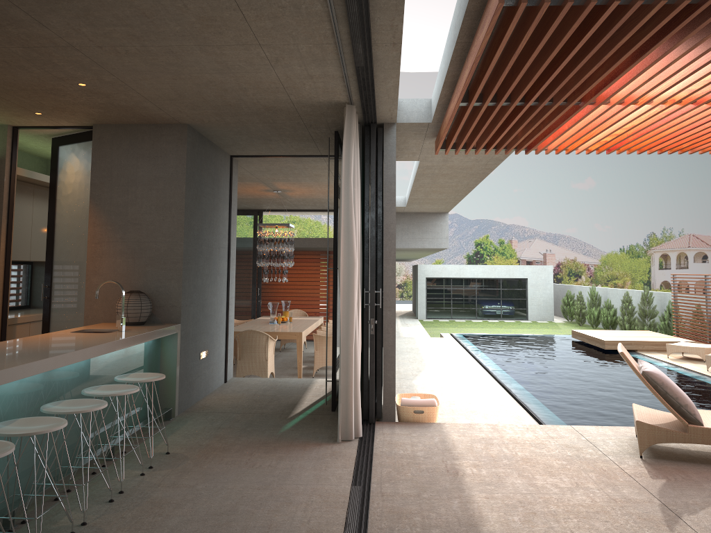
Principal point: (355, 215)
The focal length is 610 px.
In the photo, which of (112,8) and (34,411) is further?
(34,411)

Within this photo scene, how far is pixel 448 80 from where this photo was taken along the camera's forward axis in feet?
15.9

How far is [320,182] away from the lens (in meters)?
10.5

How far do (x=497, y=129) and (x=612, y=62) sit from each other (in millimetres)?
2211

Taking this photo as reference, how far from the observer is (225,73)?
4711mm

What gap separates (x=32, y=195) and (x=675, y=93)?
702 cm

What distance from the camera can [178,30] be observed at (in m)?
3.88

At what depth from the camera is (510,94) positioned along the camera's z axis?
491cm

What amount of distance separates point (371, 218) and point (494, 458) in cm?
241

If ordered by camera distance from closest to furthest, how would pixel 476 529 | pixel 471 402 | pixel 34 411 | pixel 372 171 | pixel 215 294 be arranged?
pixel 476 529
pixel 34 411
pixel 372 171
pixel 215 294
pixel 471 402

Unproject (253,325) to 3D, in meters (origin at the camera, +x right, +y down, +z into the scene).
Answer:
(-1.80, 1.94, 10.76)

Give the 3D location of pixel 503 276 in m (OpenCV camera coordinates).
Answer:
(7.48, 3.12, 31.09)

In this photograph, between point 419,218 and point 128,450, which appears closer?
point 128,450

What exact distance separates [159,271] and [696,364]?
1064 cm

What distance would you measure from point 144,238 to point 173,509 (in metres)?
3.16

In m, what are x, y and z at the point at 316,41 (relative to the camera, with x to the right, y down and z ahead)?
(-0.26, -1.14, 4.05)

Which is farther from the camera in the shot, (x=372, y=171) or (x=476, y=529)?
(x=372, y=171)

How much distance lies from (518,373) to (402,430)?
566 cm

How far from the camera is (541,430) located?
224 inches

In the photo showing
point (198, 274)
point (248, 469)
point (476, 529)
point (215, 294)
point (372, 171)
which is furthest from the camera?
point (215, 294)

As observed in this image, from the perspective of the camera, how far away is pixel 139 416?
18.3 feet

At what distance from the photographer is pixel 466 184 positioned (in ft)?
34.9

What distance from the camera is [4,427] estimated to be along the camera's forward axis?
321 centimetres
